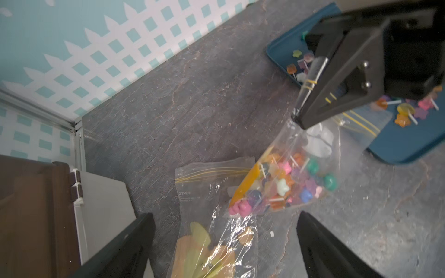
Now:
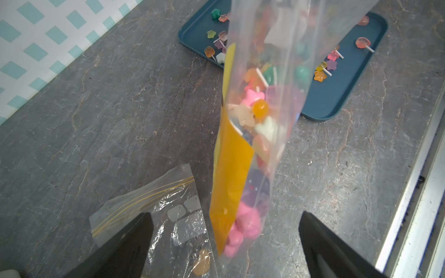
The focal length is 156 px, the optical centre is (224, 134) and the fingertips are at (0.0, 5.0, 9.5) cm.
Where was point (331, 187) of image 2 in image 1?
[382, 228]
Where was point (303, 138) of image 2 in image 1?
[364, 173]
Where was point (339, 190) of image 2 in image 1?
[391, 234]
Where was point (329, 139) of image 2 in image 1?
[394, 184]
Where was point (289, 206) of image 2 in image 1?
[333, 226]
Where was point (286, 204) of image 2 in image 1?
[330, 224]
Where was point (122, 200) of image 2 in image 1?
[200, 167]
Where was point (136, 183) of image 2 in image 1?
[208, 157]
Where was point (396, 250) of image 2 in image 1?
out of view
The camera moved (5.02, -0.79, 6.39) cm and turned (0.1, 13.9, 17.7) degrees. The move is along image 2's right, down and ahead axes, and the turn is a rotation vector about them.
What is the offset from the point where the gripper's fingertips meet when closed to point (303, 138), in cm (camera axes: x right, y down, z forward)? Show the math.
Match in image 1: (364, 173)
Lens distortion: small
Corrected for the turn = (364, 173) rotated by (-0.1, -13.9, -17.7) degrees = (311, 135)
Parallax in x = 311 - 303 = 8 px, too small to triangulate
Estimated depth ≈ 25.9 cm
Right of the camera ≈ 13.0 cm
Down from the camera ≈ 0.5 cm
Offset = (right, down, depth) - fingertips = (13.0, 0.5, 25.9) - (0.0, 5.0, 9.5) = (13.0, -4.5, 16.4) cm
Would closing now pinch that exact spot? no
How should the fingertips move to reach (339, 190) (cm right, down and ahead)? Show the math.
Match in image 1: (391, 234)
Lens distortion: small, but non-square pixels can throw off triangulation
Estimated depth ≈ 22.6 cm
Right of the camera ≈ 16.7 cm
Down from the camera ≈ 7.5 cm
Offset = (right, down, depth) - fingertips = (16.7, 7.5, 22.6) - (0.0, 5.0, 9.5) = (16.7, 2.5, 13.1) cm
Would closing now pinch that exact spot? no
